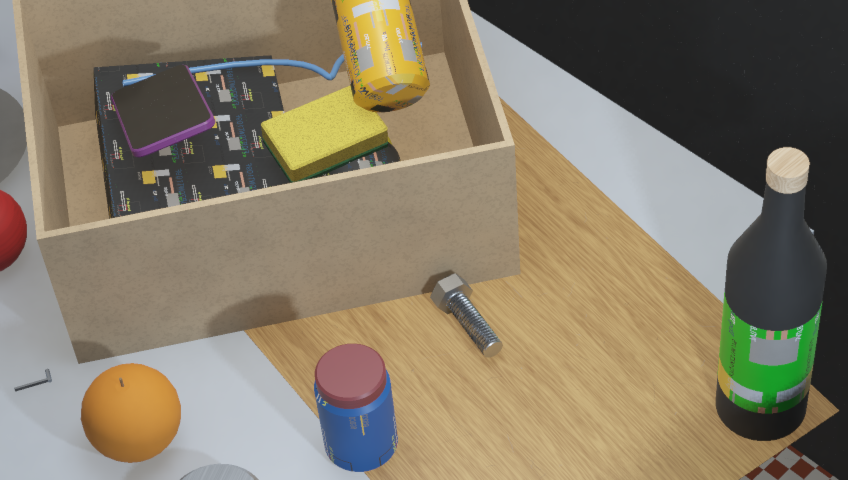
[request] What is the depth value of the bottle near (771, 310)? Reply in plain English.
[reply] It's roughly 4.9 ft from the lens.
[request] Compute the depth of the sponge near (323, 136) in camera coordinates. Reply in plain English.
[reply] 5.6 ft.
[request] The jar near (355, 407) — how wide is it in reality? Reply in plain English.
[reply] Probably around 0.2 ft.
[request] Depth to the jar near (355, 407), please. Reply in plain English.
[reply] About 5.1 ft from the camera.
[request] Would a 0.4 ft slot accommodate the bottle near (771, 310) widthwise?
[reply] yes
